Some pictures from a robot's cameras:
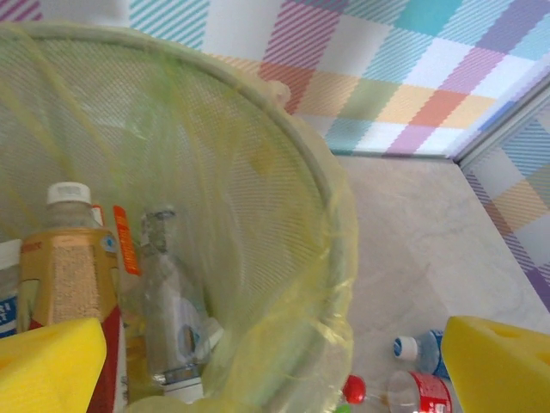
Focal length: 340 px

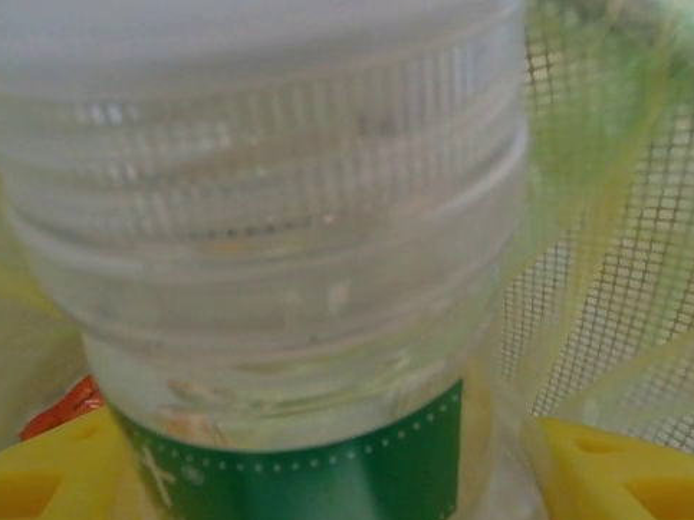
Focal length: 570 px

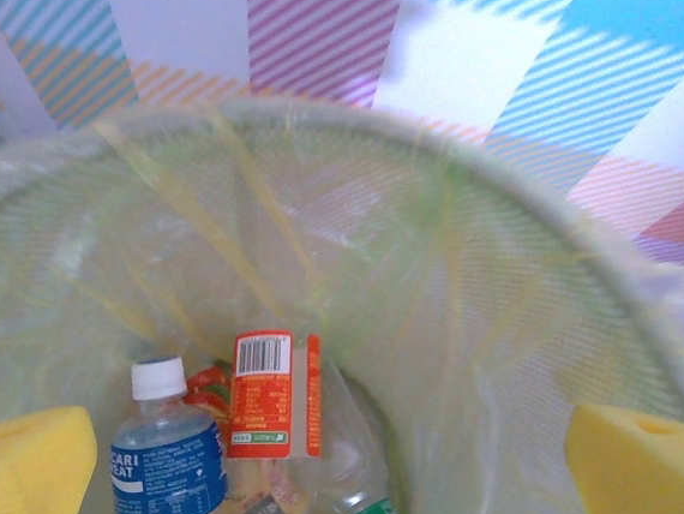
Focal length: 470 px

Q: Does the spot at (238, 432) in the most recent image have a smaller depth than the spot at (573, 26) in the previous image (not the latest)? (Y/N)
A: N
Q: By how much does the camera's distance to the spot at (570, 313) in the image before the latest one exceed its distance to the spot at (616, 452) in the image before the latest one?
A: 8.9 centimetres
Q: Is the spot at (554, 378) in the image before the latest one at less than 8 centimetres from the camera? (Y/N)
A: N
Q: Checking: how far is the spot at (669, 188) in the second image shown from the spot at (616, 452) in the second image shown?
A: 6.8 centimetres
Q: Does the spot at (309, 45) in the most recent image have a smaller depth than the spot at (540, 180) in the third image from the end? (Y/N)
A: Y
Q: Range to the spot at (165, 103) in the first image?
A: 26.8 centimetres
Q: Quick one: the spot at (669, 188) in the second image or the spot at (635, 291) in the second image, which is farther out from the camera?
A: the spot at (635, 291) in the second image
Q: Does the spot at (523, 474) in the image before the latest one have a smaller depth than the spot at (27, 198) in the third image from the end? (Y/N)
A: Y
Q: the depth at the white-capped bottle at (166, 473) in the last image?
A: 25.4 centimetres
